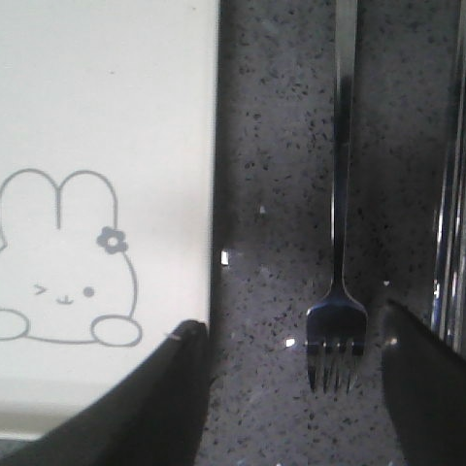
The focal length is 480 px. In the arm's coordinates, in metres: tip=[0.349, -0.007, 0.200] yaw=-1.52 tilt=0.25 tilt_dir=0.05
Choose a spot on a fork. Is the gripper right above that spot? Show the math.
Fork: pixel (336, 319)
Where the gripper would land: (299, 279)
Offset right in the image ≈ 0.014 m
Offset up in the image ≈ -0.016 m
Image right, in the arm's axes = (cos(yaw), sin(yaw)) = (cos(-1.52), sin(-1.52)) = (0.051, -0.999)
Image up, in the arm's axes = (-sin(yaw), cos(yaw)) = (0.999, 0.051)
Move = offset right × image right + offset up × image up = 0.014 × (0.051, -0.999) + (-0.016) × (0.999, 0.051) = (-0.015, -0.015) m
New position = tip + move = (0.349, -0.007) + (-0.015, -0.015) = (0.334, -0.022) m
Length of the move = √((-0.015)² + (-0.015)²) = 0.021 m
Lined up (within 0.02 m)? 0.021 ≥ 0.02, so no
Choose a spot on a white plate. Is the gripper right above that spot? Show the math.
White plate: pixel (99, 87)
Where the gripper would land: (299, 279)
Offset right in the image ≈ -0.074 m
Offset up in the image ≈ 0.077 m
Image right, in the arm's axes = (cos(yaw), sin(yaw)) = (cos(-1.52), sin(-1.52)) = (0.051, -0.999)
Image up, in the arm's axes = (-sin(yaw), cos(yaw)) = (0.999, 0.051)
Move = offset right × image right + offset up × image up = -0.074 × (0.051, -0.999) + 0.077 × (0.999, 0.051) = (0.073, 0.078) m
New position = tip + move = (0.349, -0.007) + (0.073, 0.078) = (0.422, 0.071) m
Length of the move = √(0.073² + 0.078²) = 0.107 m
Lined up (within 0.02 m)? 0.107 ≥ 0.02, so no
